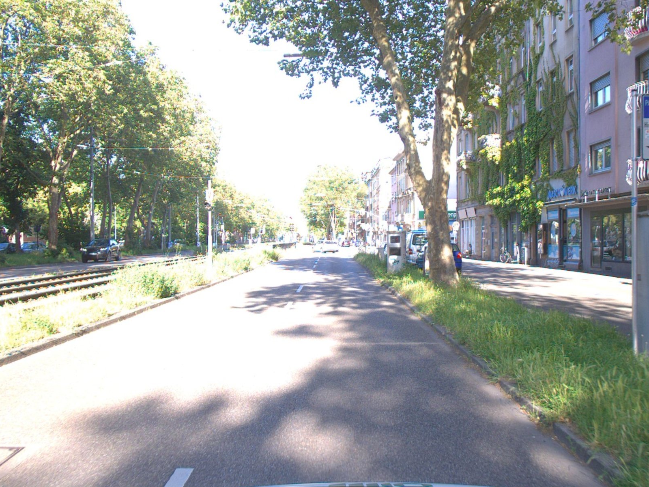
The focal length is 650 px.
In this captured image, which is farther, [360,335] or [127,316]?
[127,316]

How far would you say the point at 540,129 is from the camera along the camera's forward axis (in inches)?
1487

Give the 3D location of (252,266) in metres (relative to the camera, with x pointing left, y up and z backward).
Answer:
(3.42, -1.04, -31.30)

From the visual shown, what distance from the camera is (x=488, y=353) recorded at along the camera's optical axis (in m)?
8.10

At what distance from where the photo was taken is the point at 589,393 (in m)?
5.48

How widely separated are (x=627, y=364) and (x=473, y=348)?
89.1 inches

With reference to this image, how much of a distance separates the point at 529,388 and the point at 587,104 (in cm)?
2765

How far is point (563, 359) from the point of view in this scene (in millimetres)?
7069

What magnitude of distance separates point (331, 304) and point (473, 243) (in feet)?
136

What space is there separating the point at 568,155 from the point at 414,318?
2424 centimetres

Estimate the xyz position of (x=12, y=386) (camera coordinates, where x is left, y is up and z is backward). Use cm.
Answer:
(331, -144, -709)

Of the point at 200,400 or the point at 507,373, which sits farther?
the point at 507,373

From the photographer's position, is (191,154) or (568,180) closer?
(568,180)

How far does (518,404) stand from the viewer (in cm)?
638

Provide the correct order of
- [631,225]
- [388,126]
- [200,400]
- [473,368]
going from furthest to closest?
1. [631,225]
2. [388,126]
3. [473,368]
4. [200,400]

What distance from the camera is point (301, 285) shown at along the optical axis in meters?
22.9

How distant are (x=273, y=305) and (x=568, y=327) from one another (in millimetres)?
8457

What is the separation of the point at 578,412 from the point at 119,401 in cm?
422

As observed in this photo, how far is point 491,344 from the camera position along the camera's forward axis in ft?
27.2

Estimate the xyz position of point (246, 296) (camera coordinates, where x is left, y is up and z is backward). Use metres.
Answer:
(2.17, -1.40, -18.17)

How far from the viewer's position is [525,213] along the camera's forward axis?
1588 inches

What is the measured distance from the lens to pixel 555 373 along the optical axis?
230 inches

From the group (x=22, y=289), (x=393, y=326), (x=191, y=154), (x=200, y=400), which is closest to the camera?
(x=200, y=400)
